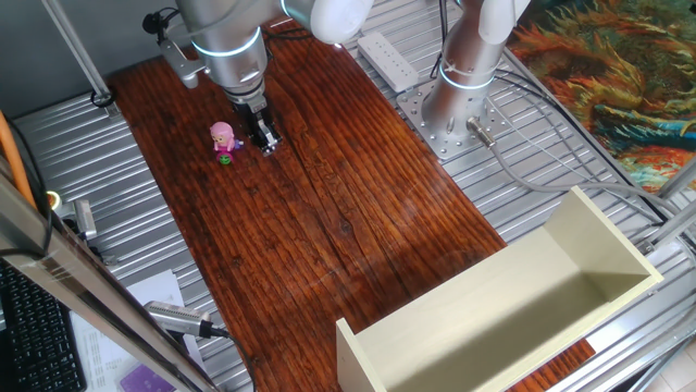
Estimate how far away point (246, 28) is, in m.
0.688
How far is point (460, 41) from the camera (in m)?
1.024
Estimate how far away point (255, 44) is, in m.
0.736
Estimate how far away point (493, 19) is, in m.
0.929
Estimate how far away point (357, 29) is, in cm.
68.2
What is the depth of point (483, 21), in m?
0.941
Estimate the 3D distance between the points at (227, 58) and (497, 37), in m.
0.557
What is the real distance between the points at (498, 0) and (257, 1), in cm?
46.5
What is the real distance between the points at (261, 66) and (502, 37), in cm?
51.5
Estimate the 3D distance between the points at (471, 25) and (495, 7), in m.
0.077
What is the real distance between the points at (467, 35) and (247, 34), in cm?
49.5
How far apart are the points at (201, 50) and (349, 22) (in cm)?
21.6
